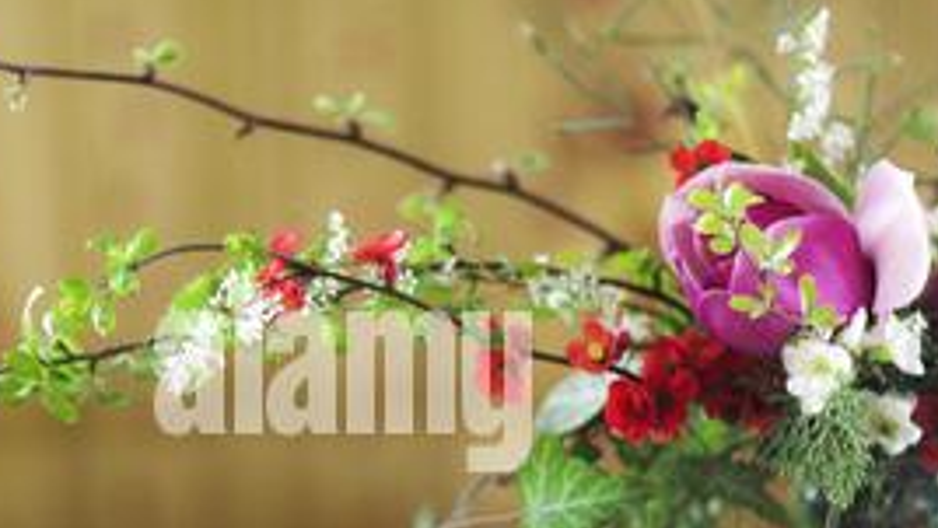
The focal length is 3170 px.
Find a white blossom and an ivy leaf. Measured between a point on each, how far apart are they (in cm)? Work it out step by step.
White blossom: at (810, 78), depth ~ 127.2 cm
Ivy leaf: at (561, 505), depth ~ 131.3 cm
Gap in the image plane ~ 19.8 cm
Depth gap = 131.3 - 127.2 = 4.1 cm
Distance = sqrt(gap in the image plane**2 + depth gap**2) = sqrt(19.8**2 + 4.1**2) = 20.2 cm
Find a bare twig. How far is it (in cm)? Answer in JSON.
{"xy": [246, 127], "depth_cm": 132.5}
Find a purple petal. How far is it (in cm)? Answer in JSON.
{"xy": [771, 190], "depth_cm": 124.3}
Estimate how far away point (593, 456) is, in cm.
133.5
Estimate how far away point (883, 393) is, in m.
1.266
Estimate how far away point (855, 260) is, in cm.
123.9
